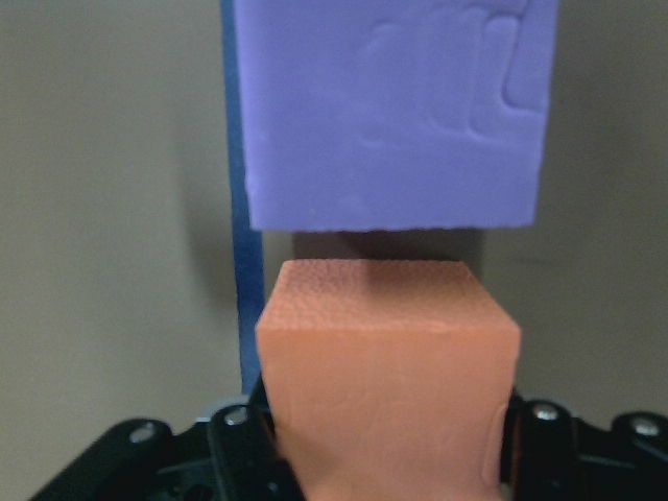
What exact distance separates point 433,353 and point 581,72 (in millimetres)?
102

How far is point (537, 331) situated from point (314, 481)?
0.115 metres

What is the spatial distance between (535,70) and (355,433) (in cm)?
8.5

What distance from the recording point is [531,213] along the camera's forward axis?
9.9 cm

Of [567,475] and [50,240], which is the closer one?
[567,475]

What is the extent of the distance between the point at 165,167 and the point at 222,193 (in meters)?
0.020

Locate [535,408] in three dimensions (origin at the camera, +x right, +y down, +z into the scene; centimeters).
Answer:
(4.3, 3.5, 10.8)

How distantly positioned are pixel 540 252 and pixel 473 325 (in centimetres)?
6.9

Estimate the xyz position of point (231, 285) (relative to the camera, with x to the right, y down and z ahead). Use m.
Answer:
(-0.038, 0.012, 0.168)

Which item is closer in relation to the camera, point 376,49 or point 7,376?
point 376,49

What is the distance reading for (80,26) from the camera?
5.85 inches

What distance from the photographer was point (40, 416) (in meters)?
0.183

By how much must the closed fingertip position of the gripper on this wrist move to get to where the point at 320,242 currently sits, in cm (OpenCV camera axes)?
(-1.9, -4.1, 0.4)

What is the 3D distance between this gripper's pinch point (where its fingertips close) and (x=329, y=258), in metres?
0.039

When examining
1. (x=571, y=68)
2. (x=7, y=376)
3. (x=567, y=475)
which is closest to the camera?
(x=567, y=475)

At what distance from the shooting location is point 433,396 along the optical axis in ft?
0.354

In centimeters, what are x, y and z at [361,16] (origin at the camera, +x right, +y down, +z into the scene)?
(0.4, -4.3, 9.0)

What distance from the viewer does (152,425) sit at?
0.106m

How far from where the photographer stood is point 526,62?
92 millimetres

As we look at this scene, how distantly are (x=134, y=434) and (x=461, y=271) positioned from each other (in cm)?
9.5

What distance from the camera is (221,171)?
0.158 metres

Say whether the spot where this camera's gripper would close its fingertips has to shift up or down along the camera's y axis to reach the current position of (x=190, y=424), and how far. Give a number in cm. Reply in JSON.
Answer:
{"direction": "down", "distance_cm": 2.7}

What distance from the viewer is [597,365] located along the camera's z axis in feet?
0.565

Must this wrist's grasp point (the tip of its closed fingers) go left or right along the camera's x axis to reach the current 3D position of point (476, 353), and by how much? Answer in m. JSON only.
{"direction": "right", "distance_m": 0.017}

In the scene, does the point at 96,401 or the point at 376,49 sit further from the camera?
the point at 96,401

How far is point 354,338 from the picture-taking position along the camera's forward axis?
0.345ft

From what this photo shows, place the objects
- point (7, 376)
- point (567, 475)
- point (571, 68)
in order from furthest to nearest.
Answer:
point (7, 376), point (571, 68), point (567, 475)
